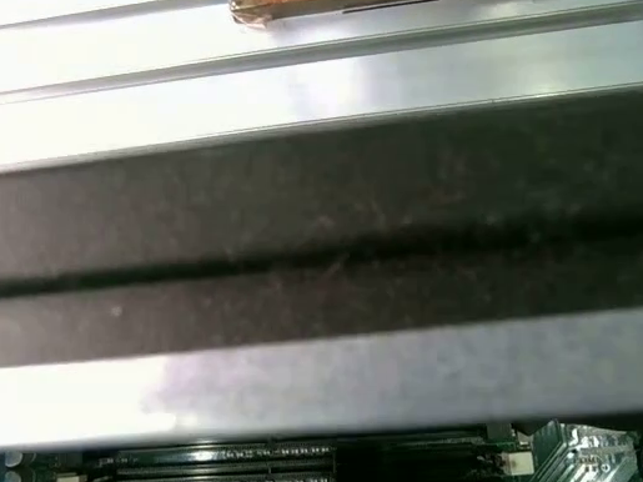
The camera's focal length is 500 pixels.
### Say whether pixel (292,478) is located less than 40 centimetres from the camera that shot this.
yep

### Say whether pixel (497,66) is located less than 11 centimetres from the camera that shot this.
nope

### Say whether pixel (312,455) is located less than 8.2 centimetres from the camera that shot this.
nope

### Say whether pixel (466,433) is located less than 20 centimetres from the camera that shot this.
yep

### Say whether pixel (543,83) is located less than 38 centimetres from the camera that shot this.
yep

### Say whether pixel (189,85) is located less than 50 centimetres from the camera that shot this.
yep

